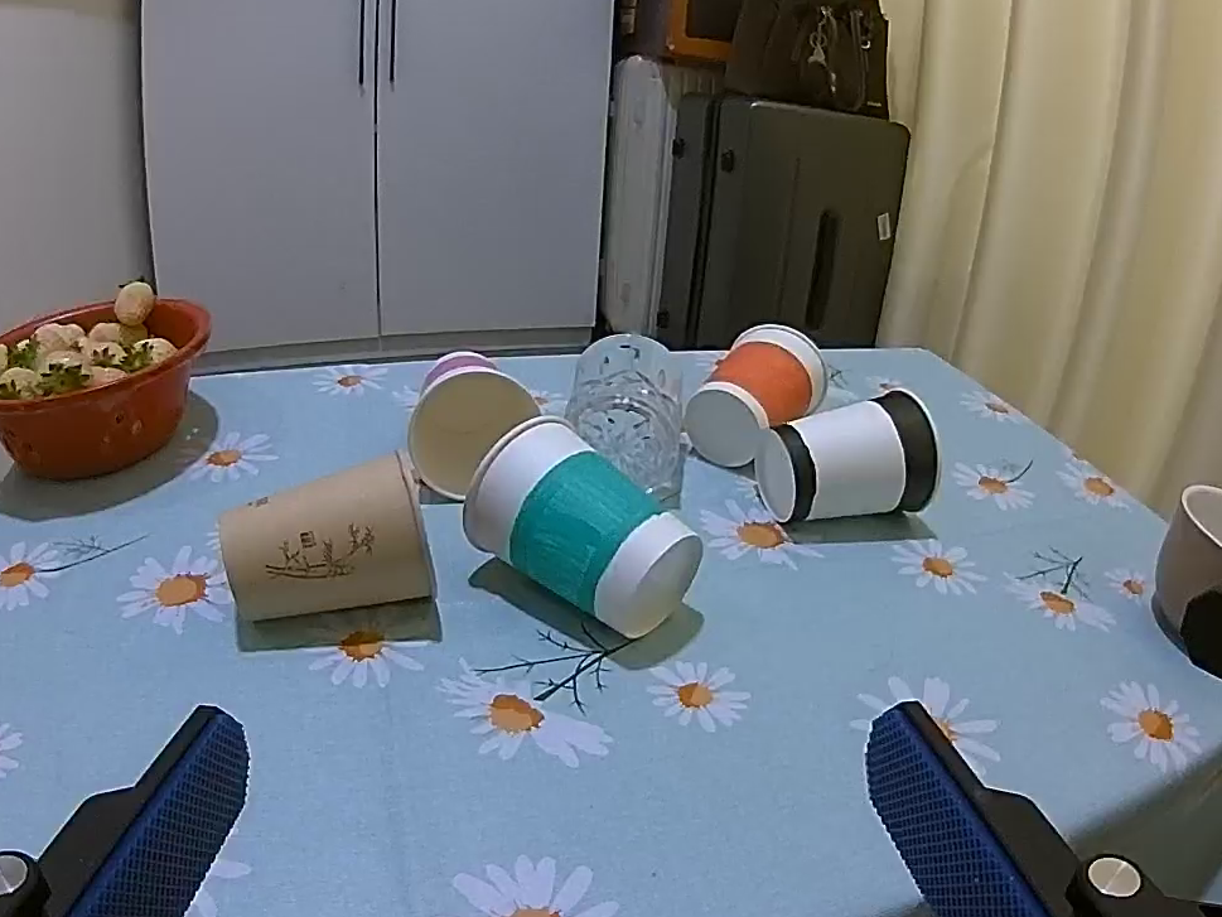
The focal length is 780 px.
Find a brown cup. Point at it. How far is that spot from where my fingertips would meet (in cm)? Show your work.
Where the fingertips would meet: at (560, 700), depth ≈ 13.1 cm
Brown cup: at (327, 553), depth ≈ 31.2 cm
Forward = object depth − fingertip depth = 31.2 − 13.1 = 18.1 cm
Right of the fingertips ≈ -9.7 cm
Down from the fingertips ≈ -1.2 cm
Total distance = √(forward² + right² + down²) = √(18.1² + (-9.7)² + (-1.2)²) = 20.6 cm
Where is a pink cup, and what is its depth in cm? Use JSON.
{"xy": [462, 426], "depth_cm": 41.9}
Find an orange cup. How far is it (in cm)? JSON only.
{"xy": [756, 395], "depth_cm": 46.2}
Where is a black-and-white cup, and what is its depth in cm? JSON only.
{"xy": [850, 458], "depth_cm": 40.3}
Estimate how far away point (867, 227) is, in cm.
127.9
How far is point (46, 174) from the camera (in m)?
0.95
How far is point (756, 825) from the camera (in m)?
0.26
